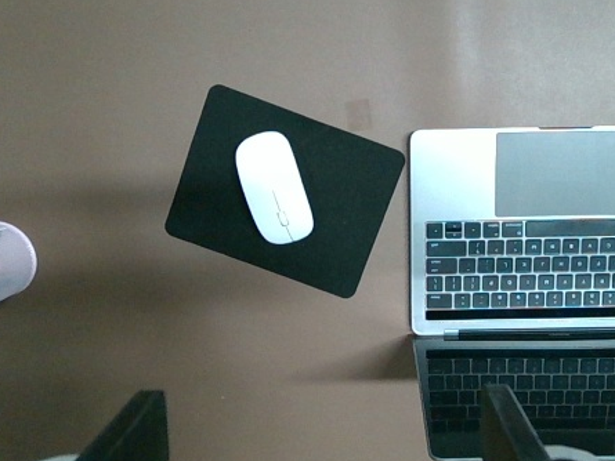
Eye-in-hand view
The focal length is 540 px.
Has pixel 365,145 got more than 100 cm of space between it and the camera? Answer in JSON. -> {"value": false}
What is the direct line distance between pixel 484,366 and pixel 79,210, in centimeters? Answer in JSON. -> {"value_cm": 43.0}
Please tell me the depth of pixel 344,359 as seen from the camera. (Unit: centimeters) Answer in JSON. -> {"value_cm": 57.0}
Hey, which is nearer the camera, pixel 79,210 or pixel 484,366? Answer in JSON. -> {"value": "pixel 484,366"}
